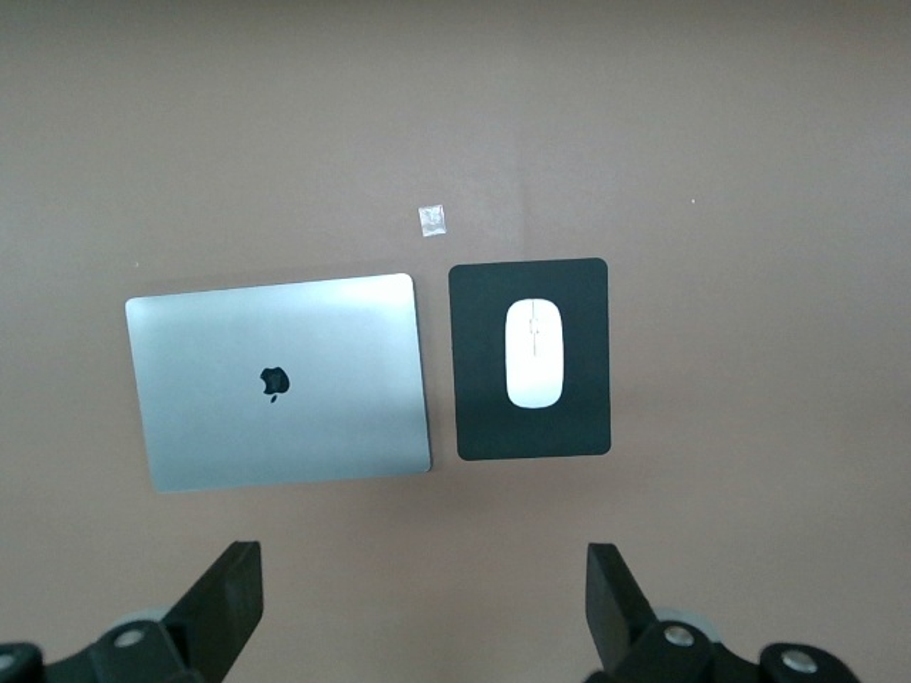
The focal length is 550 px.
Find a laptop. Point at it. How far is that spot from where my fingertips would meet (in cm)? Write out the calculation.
Where the fingertips would meet: pixel (425, 556), depth: about 16.4 cm
Laptop: pixel (274, 383), depth: about 57.5 cm
Forward = object depth - fingertip depth = 57.5 - 16.4 = 41.1 cm
Right of the fingertips: about -18.4 cm
Down from the fingertips: about -2.5 cm
Distance = sqrt(forward^2 + right^2 + down^2) = sqrt(41.1^2 + (-18.4)^2 + (-2.5)^2) = 45.1 cm
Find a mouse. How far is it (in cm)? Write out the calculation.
Location: (533, 319)
Edge pixels: (534, 299), (534, 407)
Span in the image = 407 - 299 = 108 px
Physical span: about 11.3 cm
Distance = focal length * physical span / span in the image = 550 * 11.3 / 108 = 57.5 cm
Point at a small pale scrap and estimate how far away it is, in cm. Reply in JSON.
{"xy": [432, 214], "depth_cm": 56.2}
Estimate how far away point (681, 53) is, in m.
0.538
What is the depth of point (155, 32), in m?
0.547
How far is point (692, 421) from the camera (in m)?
0.581
